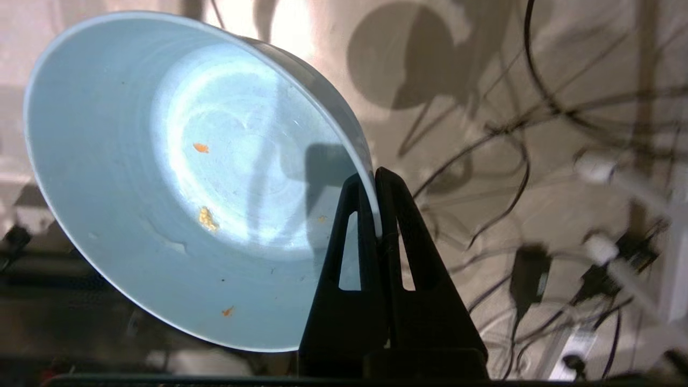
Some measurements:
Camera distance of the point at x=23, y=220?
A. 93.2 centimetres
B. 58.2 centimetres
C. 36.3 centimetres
B

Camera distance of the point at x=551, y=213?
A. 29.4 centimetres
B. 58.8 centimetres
B

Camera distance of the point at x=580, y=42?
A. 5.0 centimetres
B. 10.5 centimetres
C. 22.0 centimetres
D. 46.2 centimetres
D

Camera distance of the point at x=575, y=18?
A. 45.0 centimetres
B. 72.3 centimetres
A

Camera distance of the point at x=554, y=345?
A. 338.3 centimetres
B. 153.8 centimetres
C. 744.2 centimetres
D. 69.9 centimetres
D

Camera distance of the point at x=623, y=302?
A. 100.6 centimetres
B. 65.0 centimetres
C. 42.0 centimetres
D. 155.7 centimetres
B

